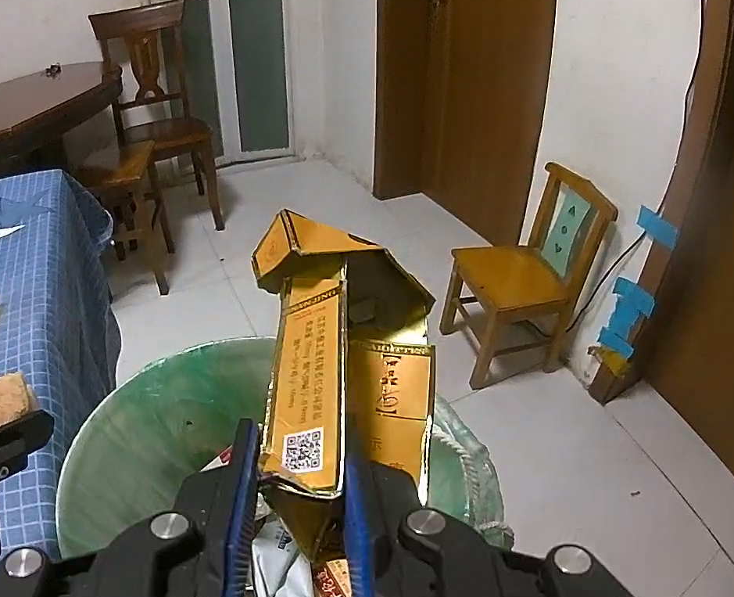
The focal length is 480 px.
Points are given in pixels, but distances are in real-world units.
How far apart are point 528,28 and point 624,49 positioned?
19.87 inches

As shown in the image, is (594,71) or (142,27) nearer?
(594,71)

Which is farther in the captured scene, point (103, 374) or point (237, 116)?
point (237, 116)

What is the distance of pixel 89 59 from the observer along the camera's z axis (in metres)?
1.667

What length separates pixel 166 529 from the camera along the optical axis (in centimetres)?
7.1

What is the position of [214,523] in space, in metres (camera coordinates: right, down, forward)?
(-0.027, 0.041, 0.078)

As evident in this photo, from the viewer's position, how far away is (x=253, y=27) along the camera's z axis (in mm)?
2019

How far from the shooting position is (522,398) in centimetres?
120.4

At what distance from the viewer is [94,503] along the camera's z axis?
0.237m

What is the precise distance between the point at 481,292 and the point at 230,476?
1.090 meters

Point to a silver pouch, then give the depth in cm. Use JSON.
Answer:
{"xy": [288, 592], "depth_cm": 26.3}

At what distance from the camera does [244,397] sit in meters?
0.338

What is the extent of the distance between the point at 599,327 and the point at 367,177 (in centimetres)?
131.3

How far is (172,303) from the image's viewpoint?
1.459 meters

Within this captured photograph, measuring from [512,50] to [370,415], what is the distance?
1572mm

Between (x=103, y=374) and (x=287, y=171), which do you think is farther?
(x=287, y=171)

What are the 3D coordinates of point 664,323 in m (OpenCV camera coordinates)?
(0.804, 0.057, 1.109)

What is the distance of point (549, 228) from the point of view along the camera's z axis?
1.225 m

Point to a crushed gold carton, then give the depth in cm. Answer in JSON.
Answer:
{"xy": [331, 365], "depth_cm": 11.9}
